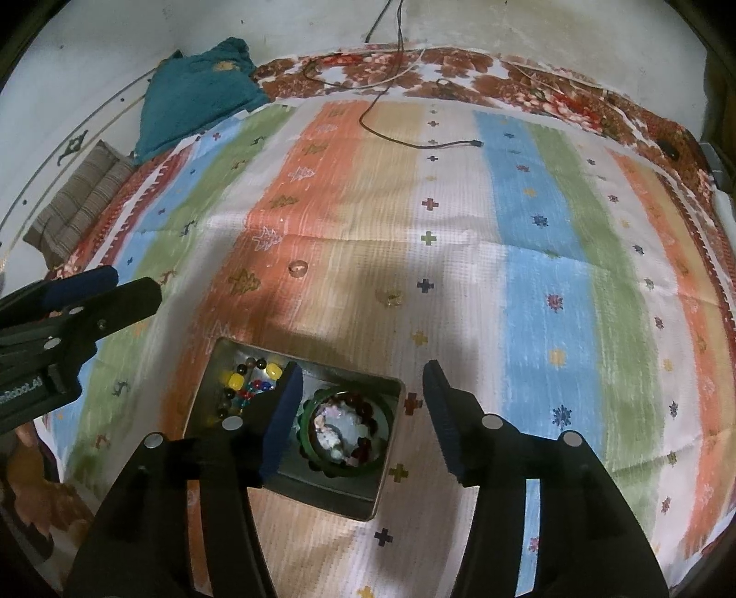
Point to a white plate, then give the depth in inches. no white plate in view
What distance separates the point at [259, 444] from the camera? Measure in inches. 2.7 inches
